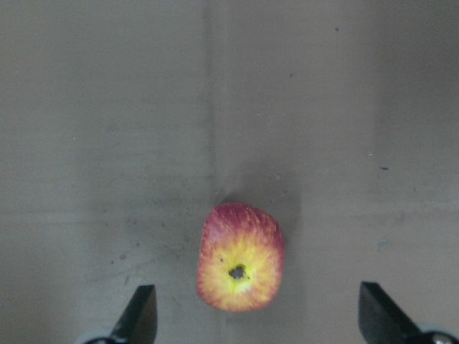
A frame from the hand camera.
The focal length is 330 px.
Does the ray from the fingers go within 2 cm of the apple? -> yes
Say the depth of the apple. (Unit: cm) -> approximately 20.4 cm
